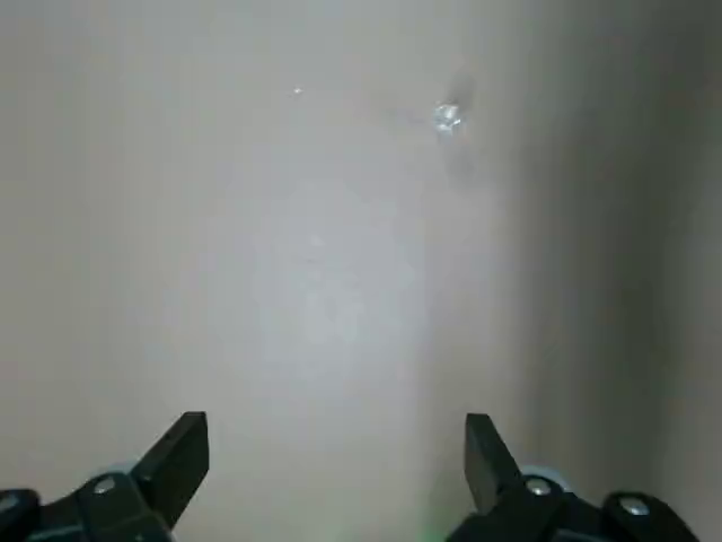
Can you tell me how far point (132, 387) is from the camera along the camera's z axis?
66.1 centimetres

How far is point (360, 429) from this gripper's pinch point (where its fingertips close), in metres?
0.494

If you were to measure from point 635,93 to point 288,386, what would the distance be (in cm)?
55.6

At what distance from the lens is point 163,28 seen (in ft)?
1.723

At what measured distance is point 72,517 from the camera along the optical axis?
0.301ft

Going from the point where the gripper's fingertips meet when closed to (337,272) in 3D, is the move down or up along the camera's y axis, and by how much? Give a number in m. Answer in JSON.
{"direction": "up", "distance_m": 0.057}

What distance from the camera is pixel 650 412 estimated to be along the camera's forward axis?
1.823 ft

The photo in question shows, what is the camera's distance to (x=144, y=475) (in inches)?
4.22

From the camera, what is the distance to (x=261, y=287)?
589mm

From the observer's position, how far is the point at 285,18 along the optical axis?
502mm

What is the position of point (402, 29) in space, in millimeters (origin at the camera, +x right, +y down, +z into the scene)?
(44, -277, 487)

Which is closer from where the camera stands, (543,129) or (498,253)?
(543,129)

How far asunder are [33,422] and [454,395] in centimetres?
67.8

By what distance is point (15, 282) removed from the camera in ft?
2.120

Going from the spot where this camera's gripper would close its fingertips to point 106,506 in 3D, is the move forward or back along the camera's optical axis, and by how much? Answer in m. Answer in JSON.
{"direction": "back", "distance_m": 0.066}

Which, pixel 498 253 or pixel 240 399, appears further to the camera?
pixel 240 399

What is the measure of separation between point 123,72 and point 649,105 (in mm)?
619

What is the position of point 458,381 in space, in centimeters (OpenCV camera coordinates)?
(12.7, 13.8, 58.3)

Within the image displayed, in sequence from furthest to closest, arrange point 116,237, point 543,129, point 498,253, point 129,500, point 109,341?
point 109,341 → point 116,237 → point 498,253 → point 543,129 → point 129,500

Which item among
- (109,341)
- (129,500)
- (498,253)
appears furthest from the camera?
(109,341)

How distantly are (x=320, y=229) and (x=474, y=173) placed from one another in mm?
200

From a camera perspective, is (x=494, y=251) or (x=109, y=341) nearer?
(x=494, y=251)

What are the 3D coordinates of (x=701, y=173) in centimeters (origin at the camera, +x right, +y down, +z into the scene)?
(37.2, -11.4, 47.7)

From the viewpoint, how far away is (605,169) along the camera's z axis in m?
0.493

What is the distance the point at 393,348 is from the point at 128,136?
1.456ft

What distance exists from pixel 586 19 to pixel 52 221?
71.8 cm

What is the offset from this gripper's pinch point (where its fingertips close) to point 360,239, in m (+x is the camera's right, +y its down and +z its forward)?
(0.005, -0.098, 0.399)
